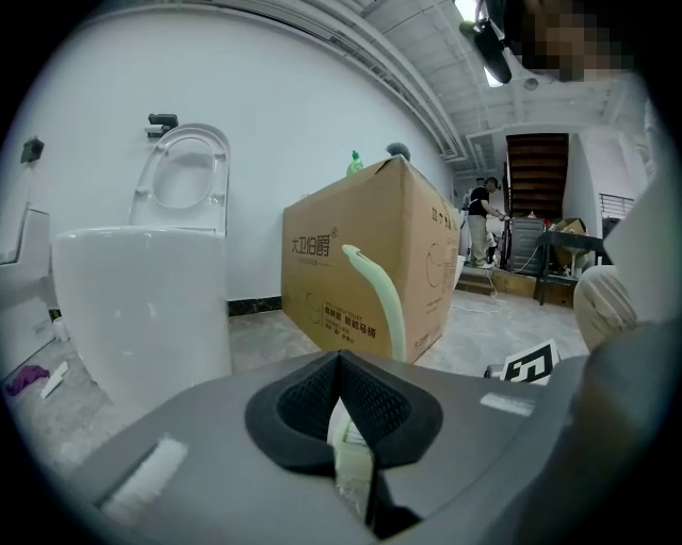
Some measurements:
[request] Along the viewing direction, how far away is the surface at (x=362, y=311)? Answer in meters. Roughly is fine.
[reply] 0.44
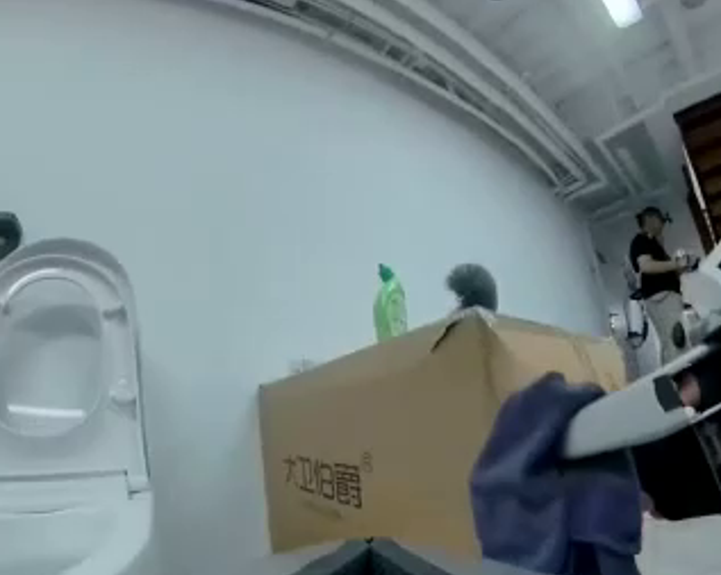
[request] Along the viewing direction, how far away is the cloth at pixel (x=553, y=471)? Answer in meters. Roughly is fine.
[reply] 0.14
